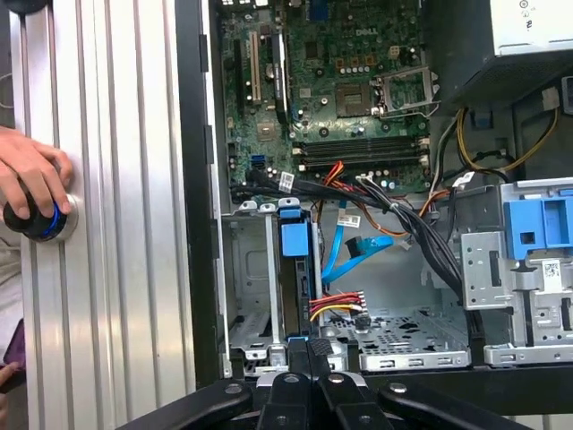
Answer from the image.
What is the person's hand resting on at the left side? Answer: A round black knob-like object
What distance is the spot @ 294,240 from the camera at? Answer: 29.2 cm
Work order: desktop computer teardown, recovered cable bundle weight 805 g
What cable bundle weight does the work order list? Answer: 805 g
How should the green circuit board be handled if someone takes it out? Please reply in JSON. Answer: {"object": "green circuit board", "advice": ["disconnect the power first", "ground yourself against static", "unplug the cables gently", "hold it by the edges"]}
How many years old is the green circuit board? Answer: I can't tell the board's age from this photo.
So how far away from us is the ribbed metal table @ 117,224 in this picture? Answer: 46.5 cm
